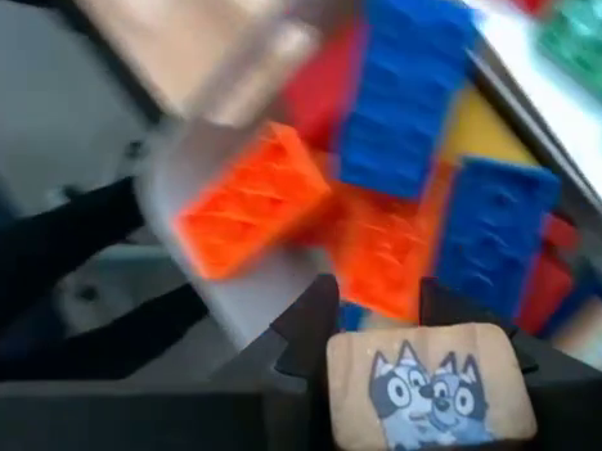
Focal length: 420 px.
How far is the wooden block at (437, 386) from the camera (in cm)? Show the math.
Physical size: about 2.6 cm
Opposite edges: (329, 394), (523, 381)
Size in pixels = sqrt((523 - 329)^2 + (394 - 381)^2) = 194 px
Distance from the camera = focal length * physical size / size in pixels = 420 * 2.6 / 194 = 5.6 cm
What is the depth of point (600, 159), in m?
0.178
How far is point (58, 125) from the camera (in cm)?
148.6
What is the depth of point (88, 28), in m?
0.292
